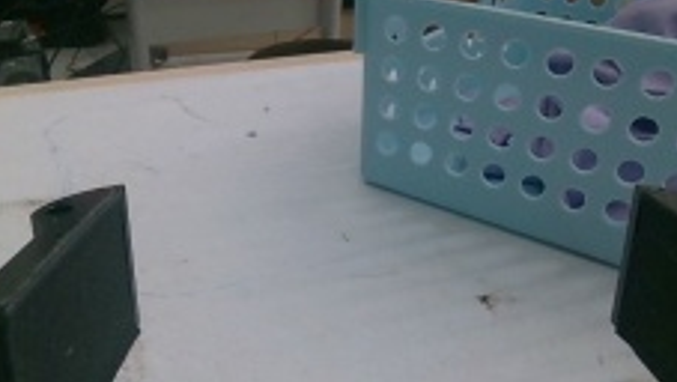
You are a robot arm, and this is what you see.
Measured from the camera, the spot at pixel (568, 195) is 23.7 cm away.
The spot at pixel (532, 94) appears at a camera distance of 22.7 cm.
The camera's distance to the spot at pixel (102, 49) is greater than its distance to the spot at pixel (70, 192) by 238.3 cm.
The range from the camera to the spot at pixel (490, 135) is 24.1 cm.
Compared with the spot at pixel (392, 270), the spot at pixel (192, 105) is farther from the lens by 12.5 cm.
